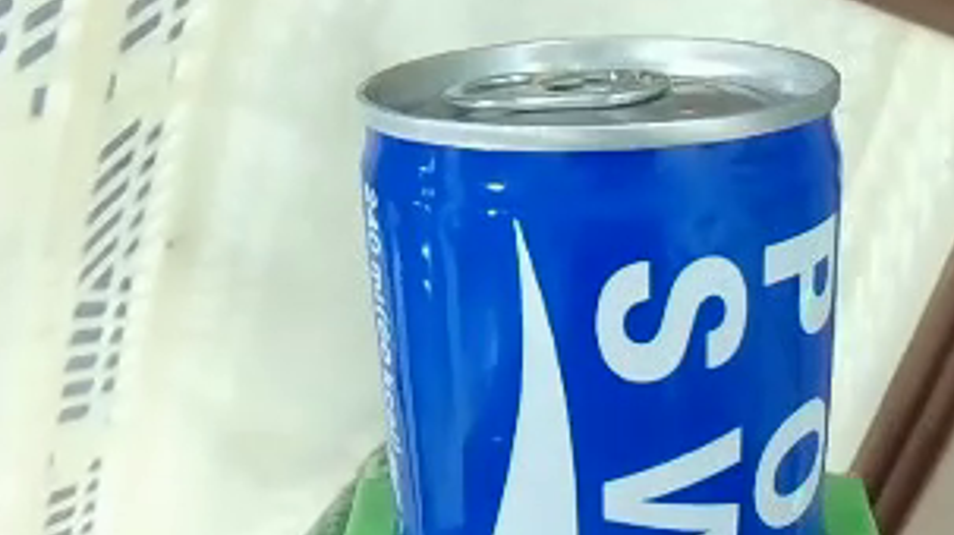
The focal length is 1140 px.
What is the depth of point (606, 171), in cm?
9.9
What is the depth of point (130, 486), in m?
0.472
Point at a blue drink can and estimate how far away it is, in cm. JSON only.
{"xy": [602, 215], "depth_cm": 10.0}
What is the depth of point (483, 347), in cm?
10.6
